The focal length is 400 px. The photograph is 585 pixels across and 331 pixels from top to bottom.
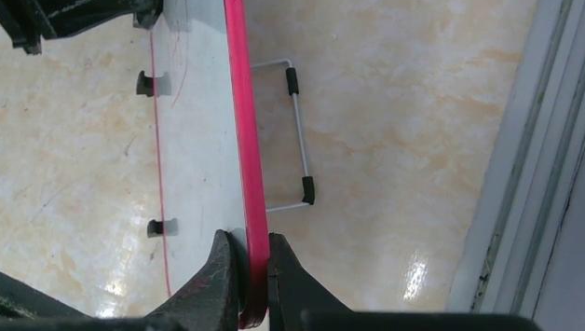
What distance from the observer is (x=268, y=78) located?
41.9 cm

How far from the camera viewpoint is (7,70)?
19.70 inches

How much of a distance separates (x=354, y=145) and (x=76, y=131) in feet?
1.049

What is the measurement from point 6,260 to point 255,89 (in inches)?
13.98

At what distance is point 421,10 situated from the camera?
0.400 m

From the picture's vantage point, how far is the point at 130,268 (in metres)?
0.413

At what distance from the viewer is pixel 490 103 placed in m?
0.372

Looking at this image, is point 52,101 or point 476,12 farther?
point 52,101

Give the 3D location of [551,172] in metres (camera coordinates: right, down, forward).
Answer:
(0.241, 0.007, 0.384)

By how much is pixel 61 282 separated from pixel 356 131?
0.358 meters

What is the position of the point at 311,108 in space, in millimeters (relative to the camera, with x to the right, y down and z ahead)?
(18, -56, 404)

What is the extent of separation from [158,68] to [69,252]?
0.229 meters

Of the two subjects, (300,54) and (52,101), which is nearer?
(300,54)

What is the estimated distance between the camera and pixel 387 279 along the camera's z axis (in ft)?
1.182

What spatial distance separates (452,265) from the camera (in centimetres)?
35.4

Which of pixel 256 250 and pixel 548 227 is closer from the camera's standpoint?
pixel 256 250

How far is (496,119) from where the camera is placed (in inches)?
14.52
